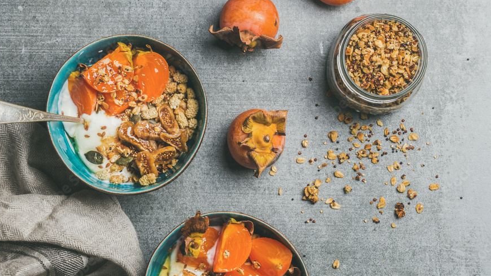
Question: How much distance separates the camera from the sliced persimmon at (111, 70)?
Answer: 45.7 centimetres

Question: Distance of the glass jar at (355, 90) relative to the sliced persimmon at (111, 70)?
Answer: 20.4 centimetres

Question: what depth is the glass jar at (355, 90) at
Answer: 46.4 centimetres

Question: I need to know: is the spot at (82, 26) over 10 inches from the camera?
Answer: yes

